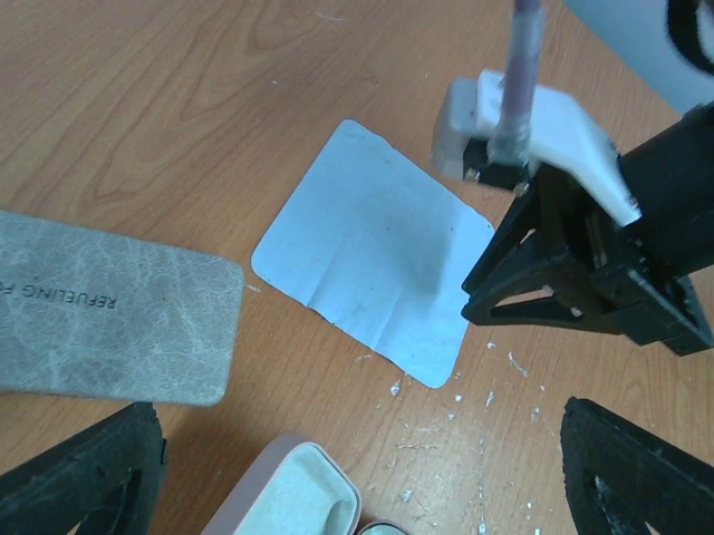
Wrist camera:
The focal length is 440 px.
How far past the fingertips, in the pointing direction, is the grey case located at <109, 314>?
7.4 cm

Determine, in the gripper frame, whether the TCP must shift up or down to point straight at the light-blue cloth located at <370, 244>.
Down

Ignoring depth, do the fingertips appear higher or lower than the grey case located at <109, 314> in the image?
Lower

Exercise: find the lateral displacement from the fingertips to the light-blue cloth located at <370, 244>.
Right by 0.7 cm

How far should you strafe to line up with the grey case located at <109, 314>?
Left by 9.8 cm

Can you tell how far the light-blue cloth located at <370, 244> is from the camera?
27.5 cm

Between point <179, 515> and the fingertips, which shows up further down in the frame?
Point <179, 515>

